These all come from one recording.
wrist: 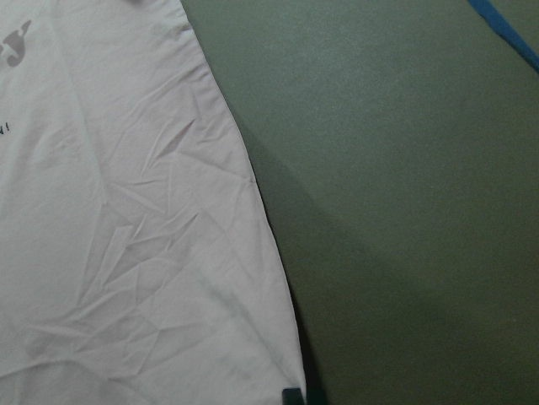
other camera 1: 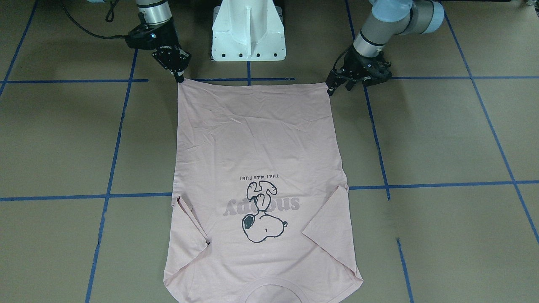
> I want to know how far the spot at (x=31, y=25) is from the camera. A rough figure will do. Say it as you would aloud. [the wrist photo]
Thirty-eight centimetres.
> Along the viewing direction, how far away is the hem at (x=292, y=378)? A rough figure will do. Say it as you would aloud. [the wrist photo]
Twenty-two centimetres.
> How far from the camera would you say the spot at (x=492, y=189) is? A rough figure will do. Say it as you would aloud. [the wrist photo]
Twenty-two centimetres.
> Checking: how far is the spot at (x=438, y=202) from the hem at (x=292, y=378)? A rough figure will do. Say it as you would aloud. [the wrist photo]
Thirteen centimetres.
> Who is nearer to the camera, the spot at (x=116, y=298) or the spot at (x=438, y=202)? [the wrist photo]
The spot at (x=438, y=202).
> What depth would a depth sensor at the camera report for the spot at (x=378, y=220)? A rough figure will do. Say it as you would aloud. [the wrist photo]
Twenty-three centimetres.
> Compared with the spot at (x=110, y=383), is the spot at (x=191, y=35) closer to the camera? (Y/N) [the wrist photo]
N.
